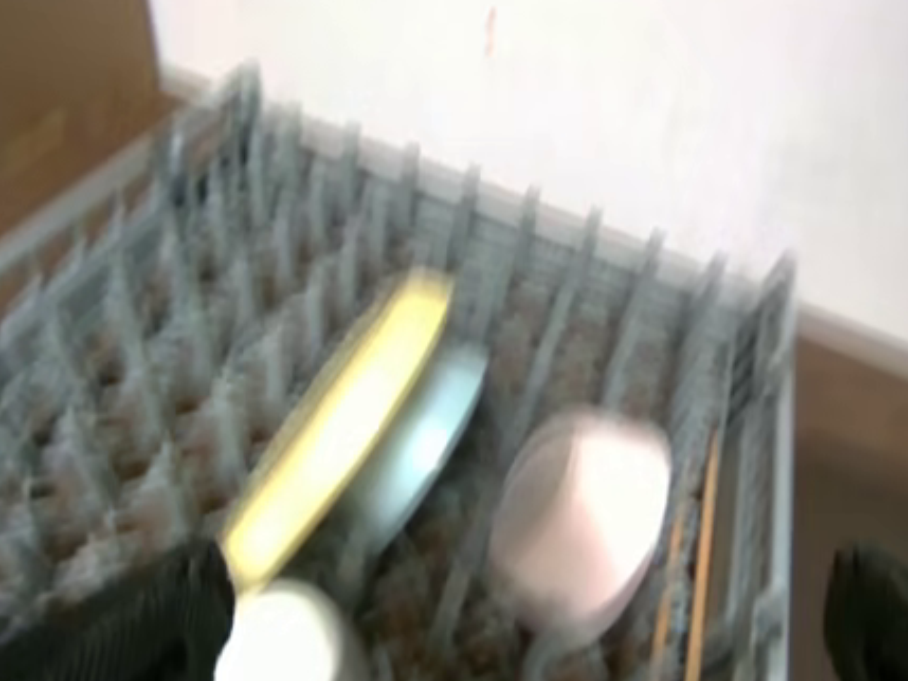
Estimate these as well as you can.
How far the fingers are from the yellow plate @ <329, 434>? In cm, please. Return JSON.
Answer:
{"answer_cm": 20.7}
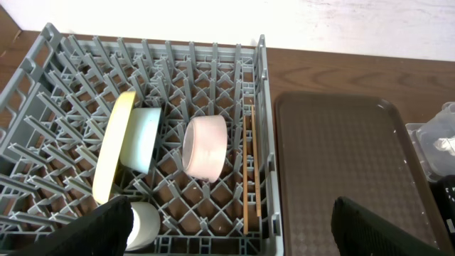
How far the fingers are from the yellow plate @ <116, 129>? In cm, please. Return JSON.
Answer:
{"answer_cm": 24.6}
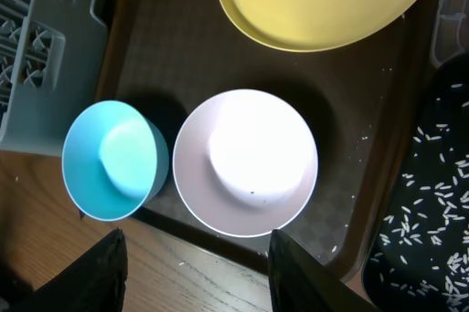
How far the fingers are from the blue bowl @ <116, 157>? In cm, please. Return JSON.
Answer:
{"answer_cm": 26.7}
